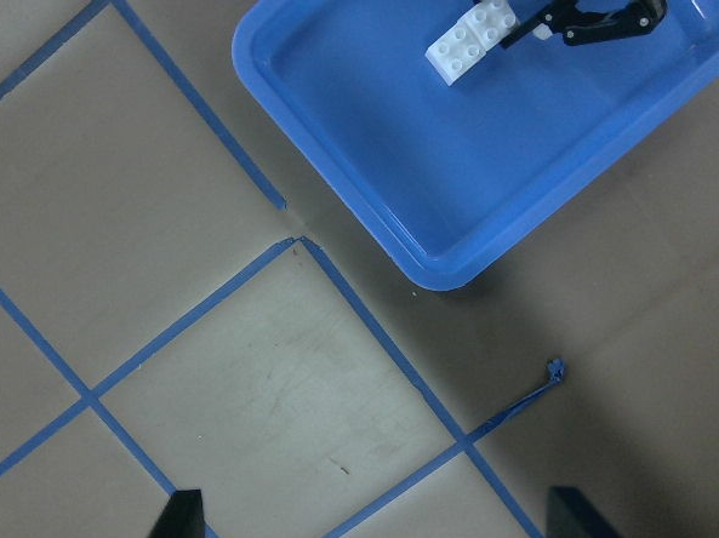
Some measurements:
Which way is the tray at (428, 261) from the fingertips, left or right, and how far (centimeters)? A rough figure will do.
right by 7 centimeters
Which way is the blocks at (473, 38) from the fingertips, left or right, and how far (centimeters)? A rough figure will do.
right by 9 centimeters
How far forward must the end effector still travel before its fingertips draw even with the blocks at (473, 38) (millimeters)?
289 millimeters
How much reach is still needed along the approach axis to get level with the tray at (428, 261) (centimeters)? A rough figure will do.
31 centimeters
